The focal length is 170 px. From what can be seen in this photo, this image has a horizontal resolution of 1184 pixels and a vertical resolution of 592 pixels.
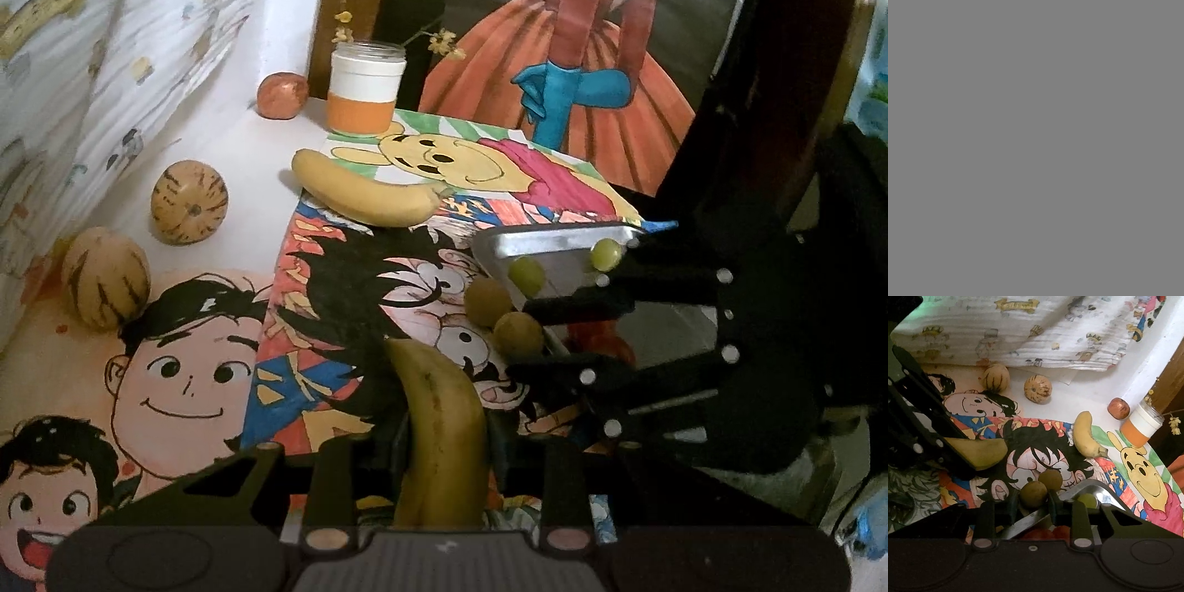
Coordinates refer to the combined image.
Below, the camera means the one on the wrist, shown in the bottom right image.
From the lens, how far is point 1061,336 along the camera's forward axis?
0.291m

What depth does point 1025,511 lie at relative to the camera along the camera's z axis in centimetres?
15.7

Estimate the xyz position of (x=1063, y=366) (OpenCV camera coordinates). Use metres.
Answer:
(0.059, -0.165, 0.335)

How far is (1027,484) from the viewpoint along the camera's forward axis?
0.150m

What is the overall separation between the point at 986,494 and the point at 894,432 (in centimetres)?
10.8

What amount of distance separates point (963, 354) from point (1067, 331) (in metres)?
0.204

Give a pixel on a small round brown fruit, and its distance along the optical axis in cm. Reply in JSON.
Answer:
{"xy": [1033, 493], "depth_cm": 14.4}

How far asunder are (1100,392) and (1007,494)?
0.421m

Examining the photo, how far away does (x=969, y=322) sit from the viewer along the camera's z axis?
0.209 metres

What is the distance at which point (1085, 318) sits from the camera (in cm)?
26.7

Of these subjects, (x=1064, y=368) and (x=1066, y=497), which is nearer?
(x=1066, y=497)

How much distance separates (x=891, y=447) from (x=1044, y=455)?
185 mm

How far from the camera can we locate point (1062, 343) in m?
0.299

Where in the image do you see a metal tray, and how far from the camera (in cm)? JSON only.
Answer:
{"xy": [1092, 486], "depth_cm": 21.1}

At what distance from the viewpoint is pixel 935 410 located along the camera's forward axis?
0.141 m

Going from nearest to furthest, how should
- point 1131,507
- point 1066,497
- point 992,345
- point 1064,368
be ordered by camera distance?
1. point 1066,497
2. point 1131,507
3. point 992,345
4. point 1064,368

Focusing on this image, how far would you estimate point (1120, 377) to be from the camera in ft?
1.439

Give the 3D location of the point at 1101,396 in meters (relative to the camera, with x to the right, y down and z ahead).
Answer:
(0.196, -0.144, 0.475)

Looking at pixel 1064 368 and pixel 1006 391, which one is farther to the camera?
pixel 1064 368
